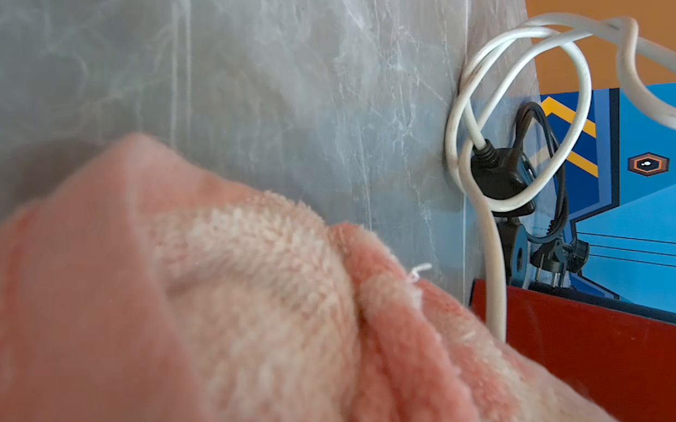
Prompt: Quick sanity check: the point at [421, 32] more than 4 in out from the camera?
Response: yep

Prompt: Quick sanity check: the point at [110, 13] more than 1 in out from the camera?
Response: yep

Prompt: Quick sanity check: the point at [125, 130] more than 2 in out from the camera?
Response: yep

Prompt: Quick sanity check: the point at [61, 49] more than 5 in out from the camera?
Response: nope

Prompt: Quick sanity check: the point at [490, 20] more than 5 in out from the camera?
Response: yep

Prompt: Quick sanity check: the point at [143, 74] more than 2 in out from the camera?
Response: yep

